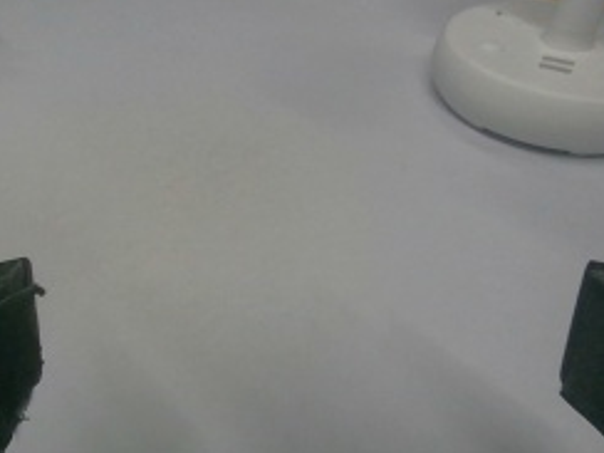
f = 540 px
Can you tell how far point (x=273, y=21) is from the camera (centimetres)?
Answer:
~35.8cm
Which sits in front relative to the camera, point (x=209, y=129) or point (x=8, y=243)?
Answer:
point (x=8, y=243)
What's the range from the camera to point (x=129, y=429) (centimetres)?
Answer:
~14.4cm
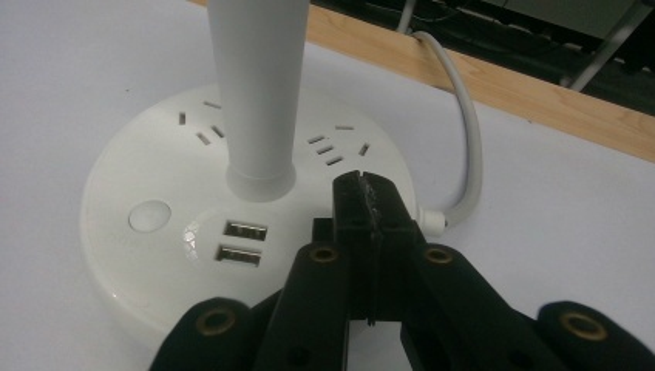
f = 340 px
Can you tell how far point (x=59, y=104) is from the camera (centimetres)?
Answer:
~16.9cm
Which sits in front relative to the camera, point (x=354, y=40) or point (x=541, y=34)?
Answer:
point (x=354, y=40)
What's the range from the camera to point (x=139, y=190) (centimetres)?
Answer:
~11.0cm
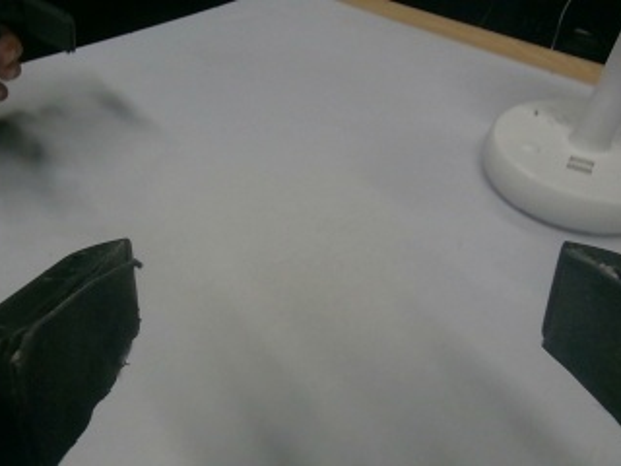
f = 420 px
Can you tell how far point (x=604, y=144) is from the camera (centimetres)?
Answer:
~26.3cm
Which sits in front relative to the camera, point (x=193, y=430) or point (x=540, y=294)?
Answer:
point (x=193, y=430)
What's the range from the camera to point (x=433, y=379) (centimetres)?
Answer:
~19.7cm
